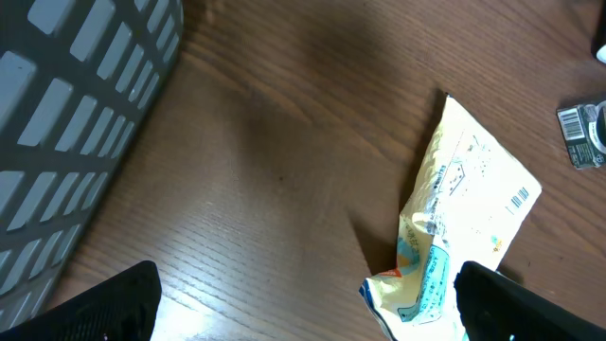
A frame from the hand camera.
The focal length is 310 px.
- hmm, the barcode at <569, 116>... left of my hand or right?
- Right
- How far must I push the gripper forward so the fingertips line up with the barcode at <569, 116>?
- About 24.0 cm
